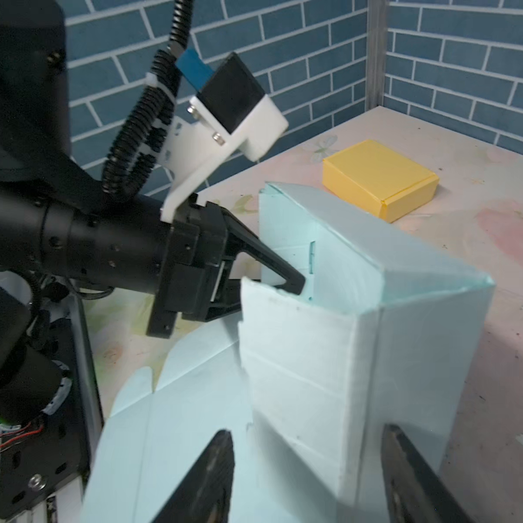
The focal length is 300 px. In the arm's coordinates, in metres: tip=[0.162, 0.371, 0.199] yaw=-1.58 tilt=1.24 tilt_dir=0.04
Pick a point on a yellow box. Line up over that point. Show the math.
Yellow box: at (375, 178)
Where the gripper would land: below the picture
Gap right in the picture ~ 0.099 m
Gap up in the picture ~ 0.374 m
Picture right, in the arm's axes = (cos(yaw), sin(yaw)) = (cos(-1.58), sin(-1.58)) = (-0.009, -1.000)
Picture up, in the arm's axes = (-sin(yaw), cos(yaw)) = (1.000, -0.009)
Move = gap right * picture right + gap up * picture up = 0.099 * (-0.009, -1.000) + 0.374 * (1.000, -0.009) = (0.373, -0.102) m
Goal = tip + move = (0.162, 0.371) + (0.373, -0.102) = (0.535, 0.269) m
Distance to move = sqrt(0.373**2 + (-0.102)**2) = 0.387 m
Lined up before the move (within 0.02 m)? 0.387 >= 0.02, so no
